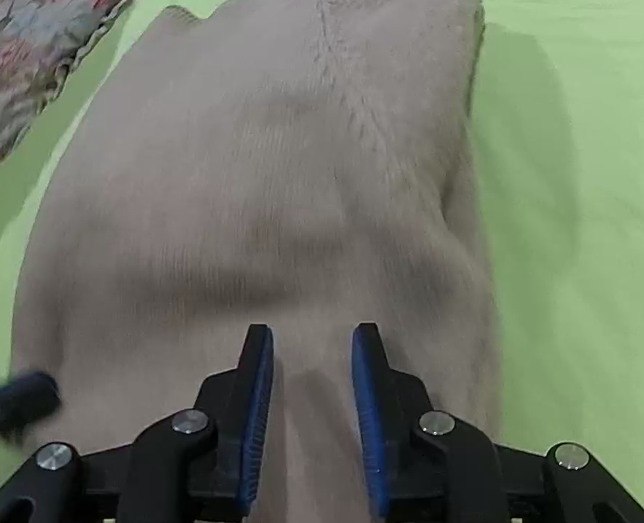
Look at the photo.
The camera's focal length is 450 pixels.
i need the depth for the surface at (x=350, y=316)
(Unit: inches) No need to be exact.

About 5 in from the camera.

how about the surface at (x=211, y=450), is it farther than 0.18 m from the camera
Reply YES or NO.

NO

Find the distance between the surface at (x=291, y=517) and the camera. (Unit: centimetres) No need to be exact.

About 12 cm from the camera.

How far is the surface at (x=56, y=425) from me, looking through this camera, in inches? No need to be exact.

Approximately 7 in.

